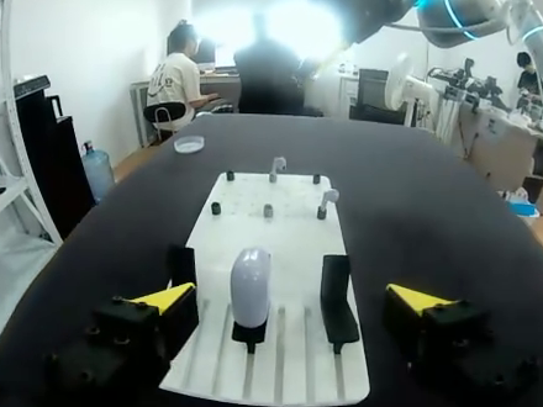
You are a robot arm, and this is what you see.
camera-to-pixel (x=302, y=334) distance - 0.17 metres.
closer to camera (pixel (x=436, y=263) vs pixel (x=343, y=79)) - Pixel (x=436, y=263).
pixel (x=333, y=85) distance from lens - 2.22 metres.
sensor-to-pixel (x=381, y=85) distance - 1.45 metres.
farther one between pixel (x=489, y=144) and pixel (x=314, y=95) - Pixel (x=314, y=95).
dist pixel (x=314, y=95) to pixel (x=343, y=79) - 0.34 metres.
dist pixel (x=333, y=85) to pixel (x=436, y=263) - 2.34 metres.
